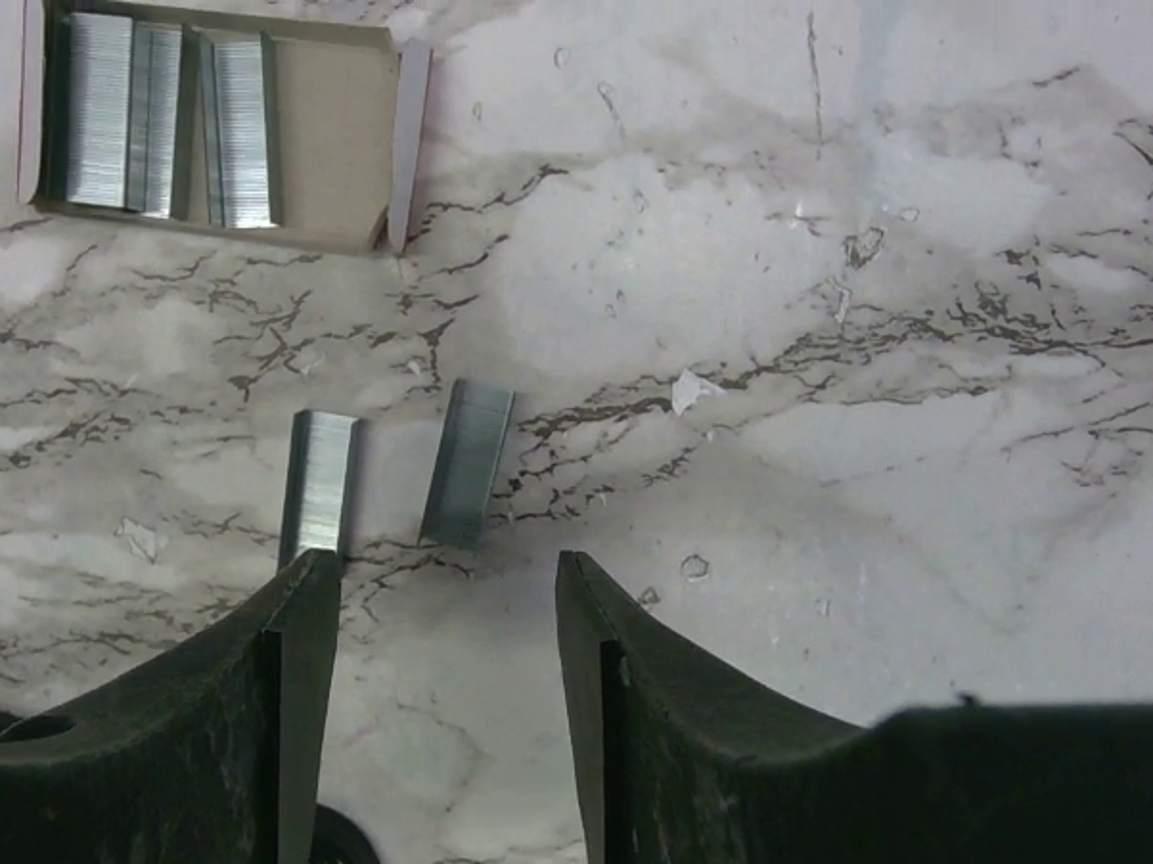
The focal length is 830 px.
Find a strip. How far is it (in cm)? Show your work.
Pixel: (483, 403)
Edges: (449, 543), (485, 386)
Span in the image = √((485 - 449)² + (543 - 386)²) = 161 px
Physical span ≈ 3.4 cm
Distance = focal length · physical span / span in the image = 830 · 3.4 / 161 = 17.5 cm
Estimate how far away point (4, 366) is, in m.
0.18
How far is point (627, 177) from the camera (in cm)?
16.2
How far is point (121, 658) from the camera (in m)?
0.19
